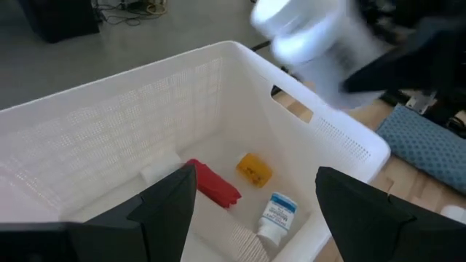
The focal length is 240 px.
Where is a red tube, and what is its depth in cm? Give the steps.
Position in the image: (215, 184)
Endpoints: (203, 193), (217, 174)
Size in the image = √((217 − 203)² + (193 − 174)²) = 24 px
Physical size ≈ 3.9 cm
Distance = focal length × physical size / size in the image = 240 × 3.9 / 24 = 39.0 cm
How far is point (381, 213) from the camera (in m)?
0.06
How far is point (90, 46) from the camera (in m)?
2.06
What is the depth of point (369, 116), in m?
0.65
